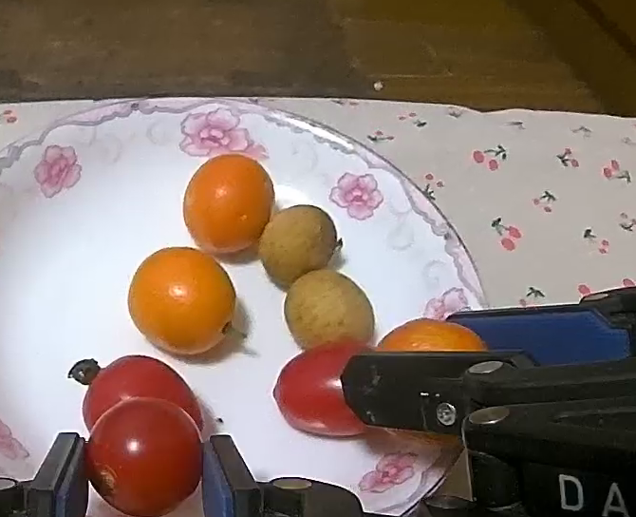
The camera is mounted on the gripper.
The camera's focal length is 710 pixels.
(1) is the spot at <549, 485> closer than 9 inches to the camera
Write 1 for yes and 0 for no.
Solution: 1
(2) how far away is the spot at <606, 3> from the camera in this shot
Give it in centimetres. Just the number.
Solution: 88.6
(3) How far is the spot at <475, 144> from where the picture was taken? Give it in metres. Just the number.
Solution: 0.334
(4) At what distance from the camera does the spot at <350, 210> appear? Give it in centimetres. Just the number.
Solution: 27.5
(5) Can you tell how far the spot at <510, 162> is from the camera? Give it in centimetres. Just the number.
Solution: 33.5
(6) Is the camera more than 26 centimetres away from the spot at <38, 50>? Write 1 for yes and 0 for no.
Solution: 1
